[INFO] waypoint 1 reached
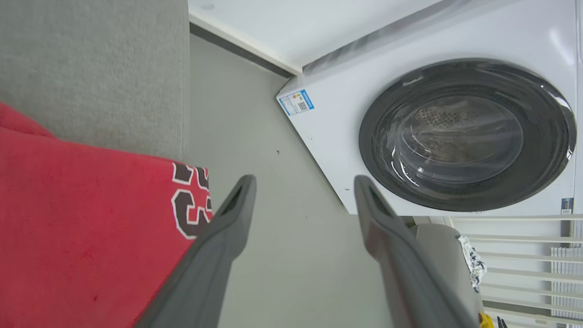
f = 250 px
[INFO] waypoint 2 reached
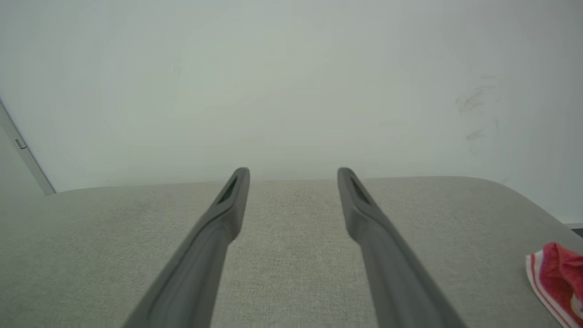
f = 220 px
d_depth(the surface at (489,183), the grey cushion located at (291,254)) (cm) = 14.3
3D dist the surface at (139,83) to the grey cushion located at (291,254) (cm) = 62.6
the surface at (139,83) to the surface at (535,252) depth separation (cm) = 35.0
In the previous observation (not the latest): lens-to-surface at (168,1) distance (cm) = 23.0
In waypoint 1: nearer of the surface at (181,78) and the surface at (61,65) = surface at (61,65)
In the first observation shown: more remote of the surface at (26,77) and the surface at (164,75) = surface at (164,75)
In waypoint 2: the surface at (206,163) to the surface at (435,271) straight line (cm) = 61.7
